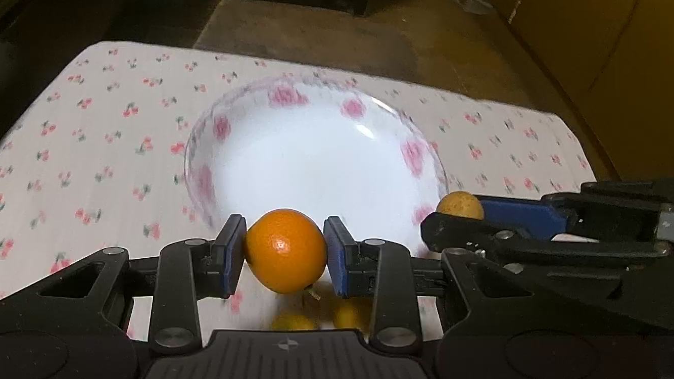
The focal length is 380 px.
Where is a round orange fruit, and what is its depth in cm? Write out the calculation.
Location: (284, 245)
Edge pixels: (262, 216), (308, 285)
Apparent size = √((308 − 262)² + (285 − 216)²) = 83 px
Actual size ≈ 3.2 cm
Depth = focal length × actual size / apparent size = 380 × 3.2 / 83 = 14.7 cm
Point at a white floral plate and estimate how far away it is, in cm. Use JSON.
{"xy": [318, 147], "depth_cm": 30.3}
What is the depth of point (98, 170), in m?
0.26
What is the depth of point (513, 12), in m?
0.99
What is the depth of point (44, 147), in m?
0.26
